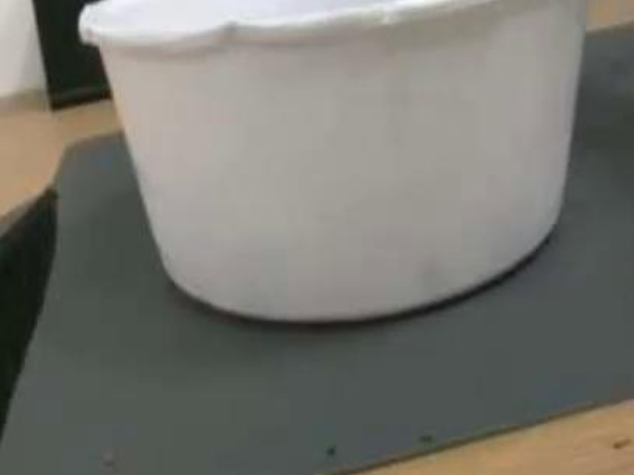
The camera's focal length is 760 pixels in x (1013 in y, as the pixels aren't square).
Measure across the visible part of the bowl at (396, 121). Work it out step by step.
Physical size: about 17.8 cm
Edges: (135, 171), (577, 87)
Size in pixels = sqrt((577 - 135)^2 + (171 - 87)^2) = 450 px
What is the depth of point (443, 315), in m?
0.290
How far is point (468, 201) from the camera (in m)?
0.276
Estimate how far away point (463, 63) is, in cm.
25.1
